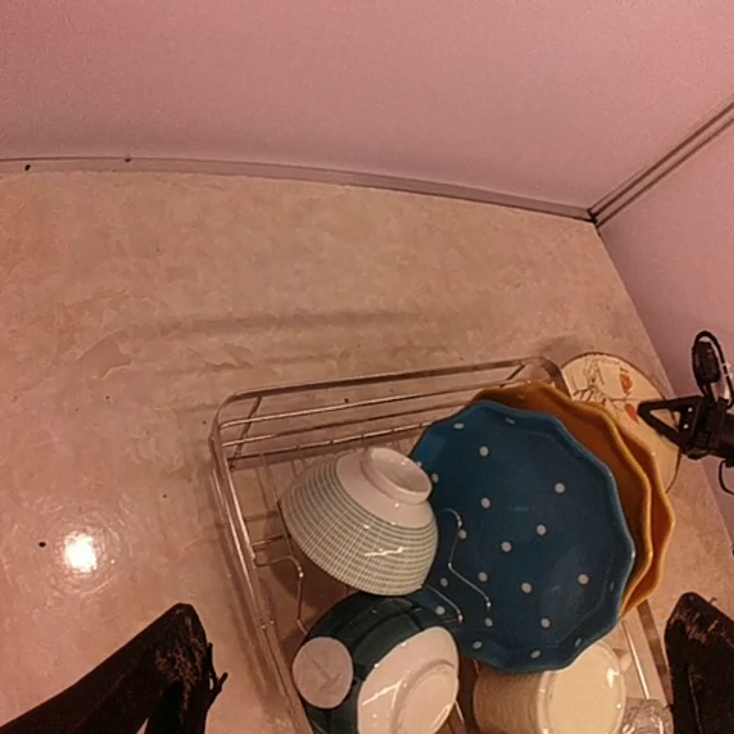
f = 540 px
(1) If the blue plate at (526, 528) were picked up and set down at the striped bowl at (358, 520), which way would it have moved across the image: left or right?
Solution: Left
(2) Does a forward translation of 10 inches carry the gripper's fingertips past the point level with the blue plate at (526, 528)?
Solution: Yes
